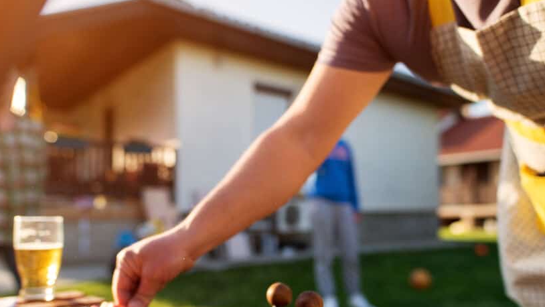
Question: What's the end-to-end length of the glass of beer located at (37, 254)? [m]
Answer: 0.146 meters

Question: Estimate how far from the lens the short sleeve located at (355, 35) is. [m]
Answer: 1.098 meters

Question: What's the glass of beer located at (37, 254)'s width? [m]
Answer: 0.082 meters

